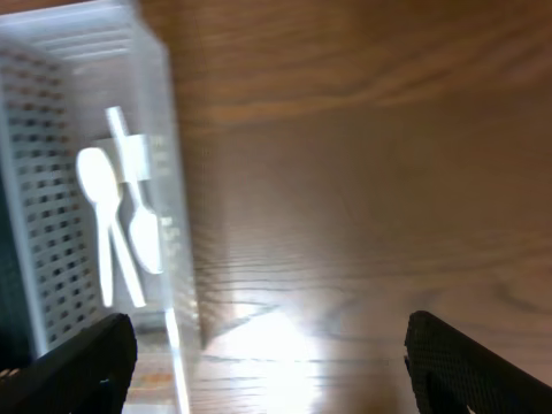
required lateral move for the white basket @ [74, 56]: left
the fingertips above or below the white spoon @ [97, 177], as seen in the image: below
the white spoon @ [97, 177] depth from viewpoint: 14.1 in
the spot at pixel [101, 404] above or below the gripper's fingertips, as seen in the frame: below
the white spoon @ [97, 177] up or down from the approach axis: down
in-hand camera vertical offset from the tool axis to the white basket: 2.1 in up
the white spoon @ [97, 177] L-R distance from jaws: 6.4 in to the left
